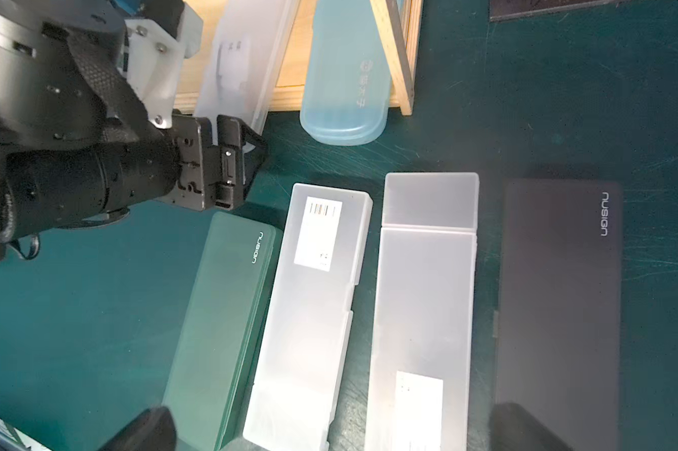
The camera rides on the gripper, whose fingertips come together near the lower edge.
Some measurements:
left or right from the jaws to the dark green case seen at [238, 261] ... Left
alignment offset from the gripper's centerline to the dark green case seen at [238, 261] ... 3.2 in left, then 2.7 in down
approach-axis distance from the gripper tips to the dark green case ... 8.5 in
